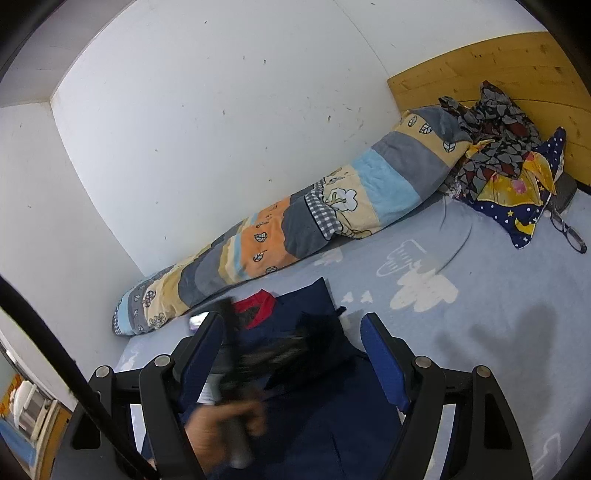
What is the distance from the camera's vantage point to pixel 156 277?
104.2 cm

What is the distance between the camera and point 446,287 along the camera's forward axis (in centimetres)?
32.5

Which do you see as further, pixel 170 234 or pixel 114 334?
pixel 170 234

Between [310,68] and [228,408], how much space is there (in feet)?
4.20

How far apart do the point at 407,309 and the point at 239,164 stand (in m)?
1.03

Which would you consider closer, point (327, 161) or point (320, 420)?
point (320, 420)

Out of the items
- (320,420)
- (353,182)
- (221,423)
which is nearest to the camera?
(221,423)

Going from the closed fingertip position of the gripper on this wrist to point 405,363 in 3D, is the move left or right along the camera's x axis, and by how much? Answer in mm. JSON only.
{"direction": "right", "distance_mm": 42}

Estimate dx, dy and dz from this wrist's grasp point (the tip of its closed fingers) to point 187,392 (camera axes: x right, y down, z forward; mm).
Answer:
(-39, 13, -64)

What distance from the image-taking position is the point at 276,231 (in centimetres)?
70.9

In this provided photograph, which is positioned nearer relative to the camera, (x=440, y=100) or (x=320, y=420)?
(x=320, y=420)

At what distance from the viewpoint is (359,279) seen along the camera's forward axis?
0.48m

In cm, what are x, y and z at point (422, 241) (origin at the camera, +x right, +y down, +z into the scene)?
(29.5, -3.0, 45.6)

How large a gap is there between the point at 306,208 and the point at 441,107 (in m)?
0.51

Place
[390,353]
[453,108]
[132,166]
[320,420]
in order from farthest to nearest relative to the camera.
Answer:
[132,166] > [453,108] > [320,420] > [390,353]

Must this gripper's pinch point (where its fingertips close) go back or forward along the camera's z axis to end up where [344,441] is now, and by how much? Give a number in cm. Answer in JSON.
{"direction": "forward", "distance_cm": 8.1}

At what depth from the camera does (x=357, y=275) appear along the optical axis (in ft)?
1.64

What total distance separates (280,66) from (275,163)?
533 mm

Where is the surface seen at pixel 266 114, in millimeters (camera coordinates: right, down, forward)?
(-126, -694, 965)

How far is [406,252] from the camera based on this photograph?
0.46m

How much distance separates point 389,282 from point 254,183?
2.972 ft

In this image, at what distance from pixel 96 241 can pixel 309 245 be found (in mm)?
1344

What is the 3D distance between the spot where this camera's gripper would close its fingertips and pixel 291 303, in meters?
0.40

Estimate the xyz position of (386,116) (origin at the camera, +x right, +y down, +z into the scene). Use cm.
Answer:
(50.5, -73.9, 96.7)

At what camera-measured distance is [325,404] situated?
275 mm

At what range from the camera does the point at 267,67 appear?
2.748 feet

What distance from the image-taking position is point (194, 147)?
39.94 inches
